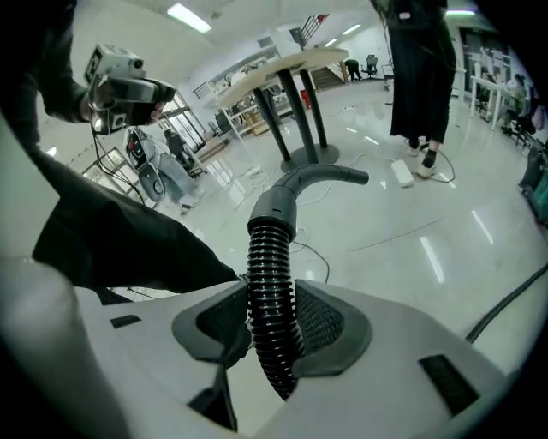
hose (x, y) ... [270, 275]
